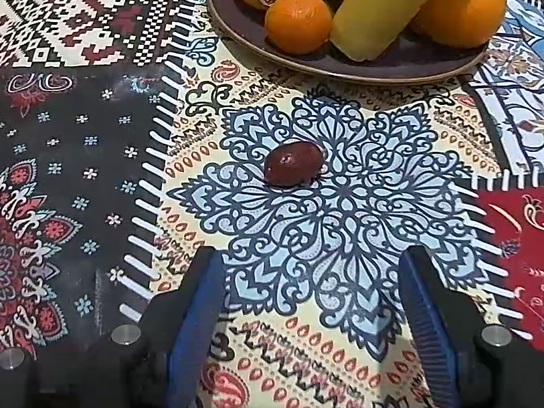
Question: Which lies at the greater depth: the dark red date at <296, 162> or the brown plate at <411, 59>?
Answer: brown plate

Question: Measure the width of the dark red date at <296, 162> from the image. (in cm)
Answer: 2.5

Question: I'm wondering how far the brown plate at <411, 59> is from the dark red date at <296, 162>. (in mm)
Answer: 114

